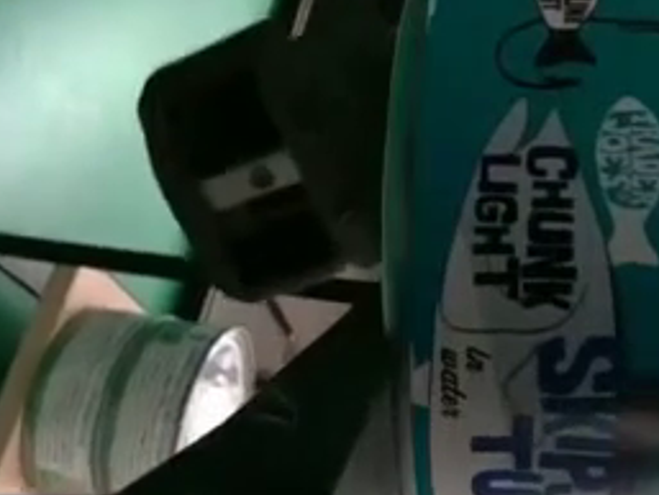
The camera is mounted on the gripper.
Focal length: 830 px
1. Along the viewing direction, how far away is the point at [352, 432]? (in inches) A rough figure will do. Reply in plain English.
I'd estimate 3 inches.
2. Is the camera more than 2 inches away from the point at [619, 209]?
yep
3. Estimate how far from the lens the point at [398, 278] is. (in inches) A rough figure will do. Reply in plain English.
The depth is 3 inches.
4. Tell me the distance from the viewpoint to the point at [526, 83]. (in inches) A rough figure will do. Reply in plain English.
Approximately 3 inches.
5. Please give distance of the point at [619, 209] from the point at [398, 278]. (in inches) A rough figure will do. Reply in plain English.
1 inch or so.
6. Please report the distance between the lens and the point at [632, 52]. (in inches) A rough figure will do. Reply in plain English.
I'd say 3 inches.
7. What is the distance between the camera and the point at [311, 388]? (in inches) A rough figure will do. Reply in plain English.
Close to 3 inches.
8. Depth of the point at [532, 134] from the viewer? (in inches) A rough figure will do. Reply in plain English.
The camera is 3 inches from the point at [532, 134].
